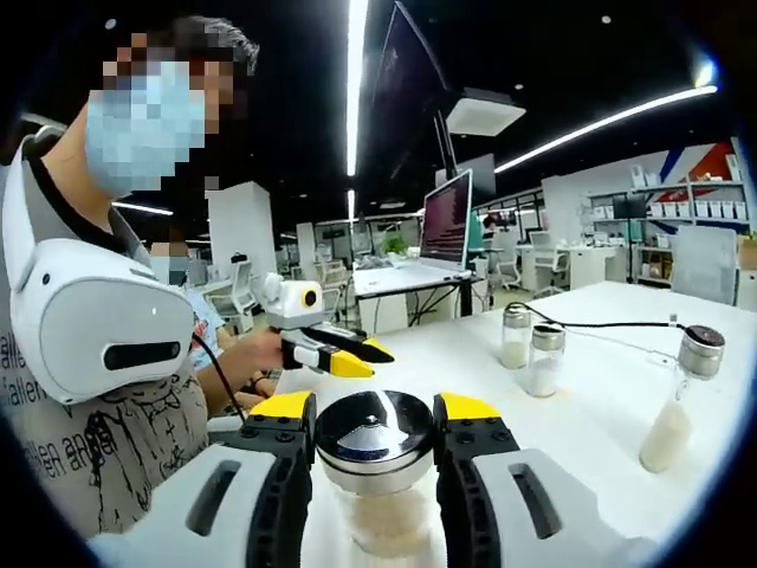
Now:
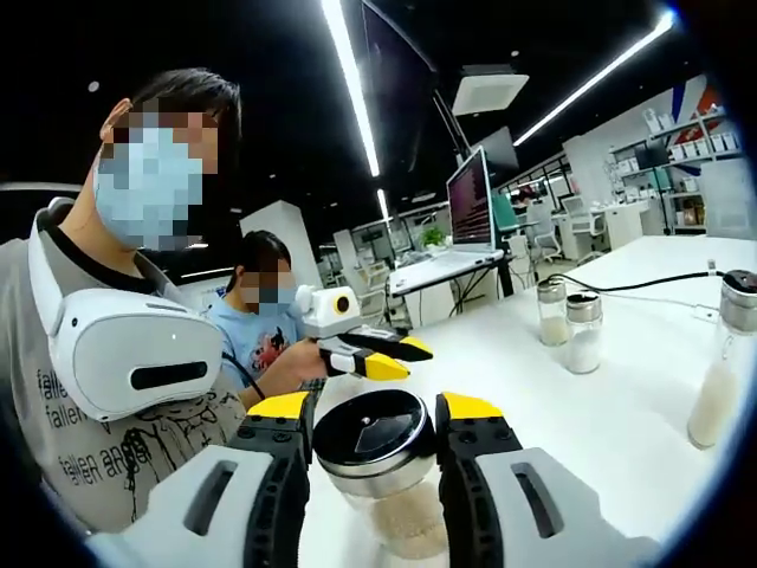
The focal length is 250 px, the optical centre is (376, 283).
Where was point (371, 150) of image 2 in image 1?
[353, 150]
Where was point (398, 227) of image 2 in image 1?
[361, 230]
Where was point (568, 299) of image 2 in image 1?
[534, 328]
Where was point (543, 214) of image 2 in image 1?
[508, 243]
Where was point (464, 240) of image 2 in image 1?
[431, 255]
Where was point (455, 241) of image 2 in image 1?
[423, 255]
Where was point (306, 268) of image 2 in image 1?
[265, 254]
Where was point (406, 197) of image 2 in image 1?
[375, 201]
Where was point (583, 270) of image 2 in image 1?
[545, 302]
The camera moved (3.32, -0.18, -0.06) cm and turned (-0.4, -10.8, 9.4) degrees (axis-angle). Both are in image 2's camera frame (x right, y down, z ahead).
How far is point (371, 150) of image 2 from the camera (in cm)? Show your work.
Same point in image 1: (353, 150)
Lens distortion: too large to triangulate
Estimated depth ~ 349.5 cm
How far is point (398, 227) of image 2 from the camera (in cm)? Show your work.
Same point in image 1: (361, 230)
Lens distortion: small
Without the rotation = (361, 230) rotated by (0.4, 10.8, -9.4) degrees = (399, 227)
Parallax in x = 399 - 398 = 1 px, too small to triangulate
Estimated depth ~ 505.9 cm
